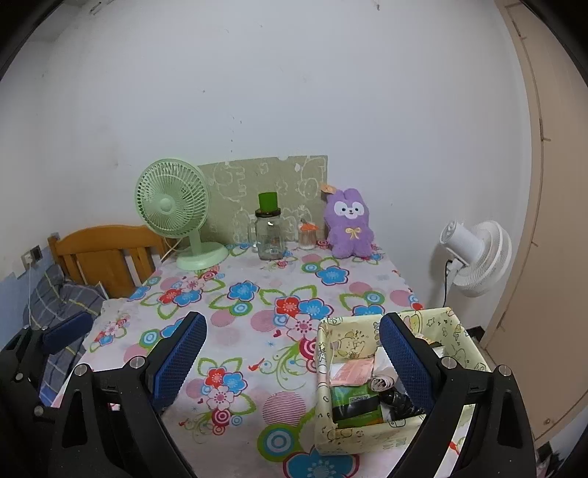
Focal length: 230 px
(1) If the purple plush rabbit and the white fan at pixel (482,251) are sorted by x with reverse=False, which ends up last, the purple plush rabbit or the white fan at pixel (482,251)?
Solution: The white fan
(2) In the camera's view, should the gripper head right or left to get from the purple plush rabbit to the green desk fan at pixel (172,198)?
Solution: Left
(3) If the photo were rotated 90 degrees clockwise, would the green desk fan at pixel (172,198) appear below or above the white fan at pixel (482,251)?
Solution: Above
